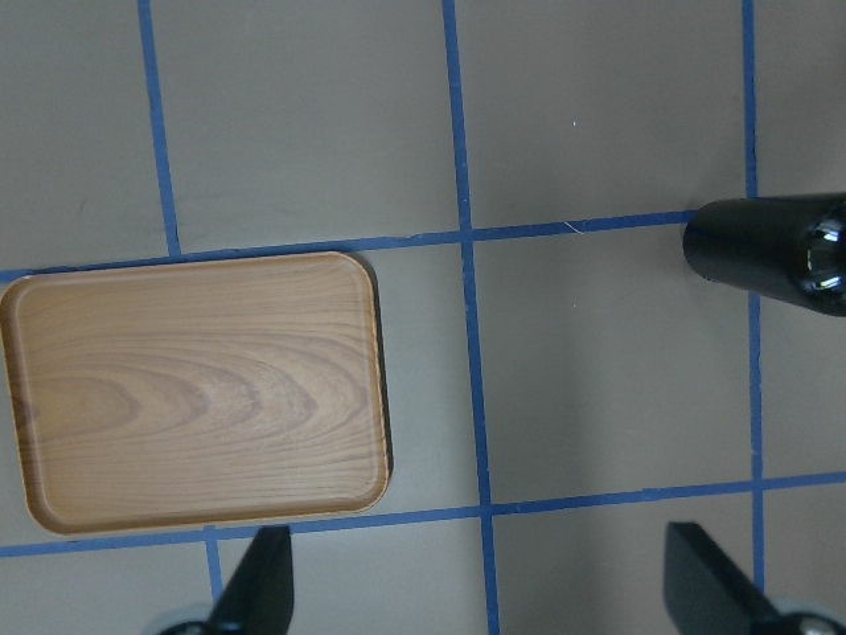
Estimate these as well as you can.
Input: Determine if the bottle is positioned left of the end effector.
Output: no
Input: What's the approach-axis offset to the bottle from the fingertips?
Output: 223 mm
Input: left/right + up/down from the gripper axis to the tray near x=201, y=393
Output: left 207 mm, down 46 mm
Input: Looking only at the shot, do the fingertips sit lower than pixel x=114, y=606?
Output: no
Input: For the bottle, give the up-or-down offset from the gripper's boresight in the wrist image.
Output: up 77 mm
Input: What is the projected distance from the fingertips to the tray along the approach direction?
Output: 357 mm
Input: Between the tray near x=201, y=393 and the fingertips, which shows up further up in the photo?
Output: the tray near x=201, y=393
